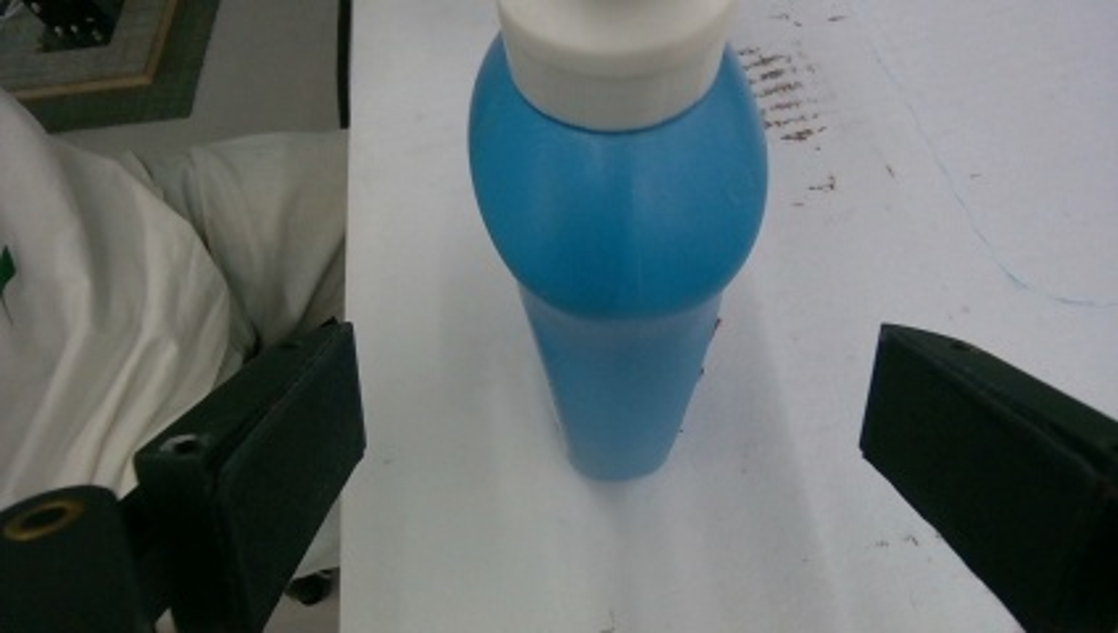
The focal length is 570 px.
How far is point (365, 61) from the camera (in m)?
0.344
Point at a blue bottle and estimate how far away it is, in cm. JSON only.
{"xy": [618, 167], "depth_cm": 8.3}
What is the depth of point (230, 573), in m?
0.062
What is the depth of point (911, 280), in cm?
25.6
